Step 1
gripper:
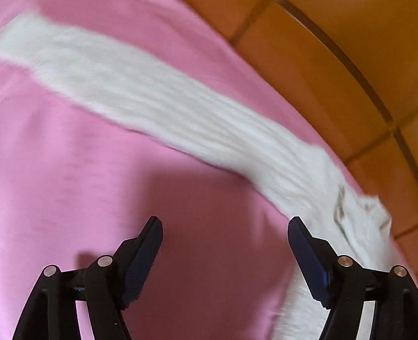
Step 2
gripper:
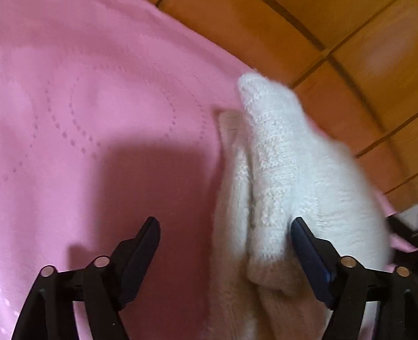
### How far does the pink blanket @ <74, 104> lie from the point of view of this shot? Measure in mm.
That's 150mm.

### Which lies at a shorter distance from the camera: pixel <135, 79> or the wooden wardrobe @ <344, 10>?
Pixel <135, 79> is closer.

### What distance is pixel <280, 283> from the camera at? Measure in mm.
Somewhere near 98mm.

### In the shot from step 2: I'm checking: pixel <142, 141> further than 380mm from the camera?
nope

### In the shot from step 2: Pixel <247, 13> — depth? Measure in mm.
It's 329mm away.

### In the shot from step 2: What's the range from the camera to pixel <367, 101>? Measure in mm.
420mm, roughly.

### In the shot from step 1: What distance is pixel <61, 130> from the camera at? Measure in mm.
About 125mm from the camera.

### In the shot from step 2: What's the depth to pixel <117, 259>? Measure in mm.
About 79mm from the camera.

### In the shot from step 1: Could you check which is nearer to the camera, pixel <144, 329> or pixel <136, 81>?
Pixel <144, 329> is closest.

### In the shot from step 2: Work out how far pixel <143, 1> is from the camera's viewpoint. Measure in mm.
The depth is 321mm.

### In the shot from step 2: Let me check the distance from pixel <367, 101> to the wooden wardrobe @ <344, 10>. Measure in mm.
About 266mm, straight-line.

